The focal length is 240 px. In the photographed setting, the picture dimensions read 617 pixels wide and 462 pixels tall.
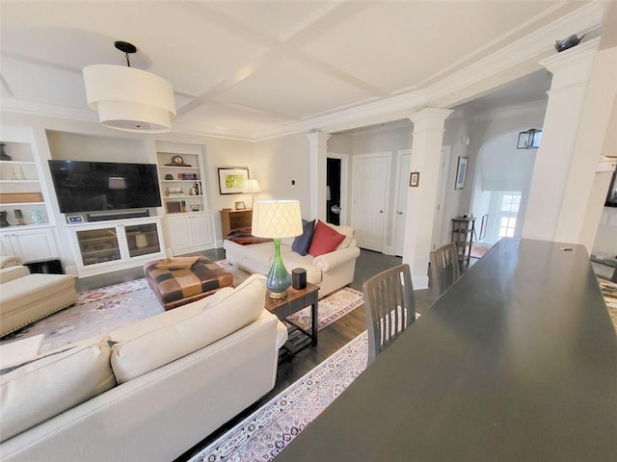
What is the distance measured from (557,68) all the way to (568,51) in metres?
0.10

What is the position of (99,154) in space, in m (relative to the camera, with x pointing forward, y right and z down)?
(4.02, -3.54, -1.30)

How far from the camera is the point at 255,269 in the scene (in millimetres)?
3346

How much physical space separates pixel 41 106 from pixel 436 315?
5.15m

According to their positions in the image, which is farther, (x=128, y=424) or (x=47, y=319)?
(x=47, y=319)

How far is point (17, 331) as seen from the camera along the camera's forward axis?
2334mm

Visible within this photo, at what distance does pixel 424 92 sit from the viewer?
9.08 ft

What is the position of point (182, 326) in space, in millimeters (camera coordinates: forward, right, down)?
(1104, -586, 447)

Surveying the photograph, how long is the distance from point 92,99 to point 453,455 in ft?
8.59

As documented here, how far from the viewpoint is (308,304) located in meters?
2.00

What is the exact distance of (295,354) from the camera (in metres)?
1.99

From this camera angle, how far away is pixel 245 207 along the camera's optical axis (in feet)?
18.4

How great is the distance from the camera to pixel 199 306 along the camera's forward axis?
1.79 metres

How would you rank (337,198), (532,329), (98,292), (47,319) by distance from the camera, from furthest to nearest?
1. (337,198)
2. (98,292)
3. (47,319)
4. (532,329)

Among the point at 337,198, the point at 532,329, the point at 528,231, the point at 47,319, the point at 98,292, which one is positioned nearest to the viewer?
the point at 532,329

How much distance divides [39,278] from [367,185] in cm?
498

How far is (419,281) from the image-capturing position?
3.22 meters

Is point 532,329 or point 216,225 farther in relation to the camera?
point 216,225

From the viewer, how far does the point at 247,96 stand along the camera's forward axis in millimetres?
3014

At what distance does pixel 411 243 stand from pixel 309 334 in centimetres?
186

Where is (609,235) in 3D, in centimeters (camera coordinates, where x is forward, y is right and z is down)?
(217, 276, 4)

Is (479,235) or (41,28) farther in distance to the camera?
(479,235)

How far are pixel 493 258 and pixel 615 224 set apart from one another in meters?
1.64
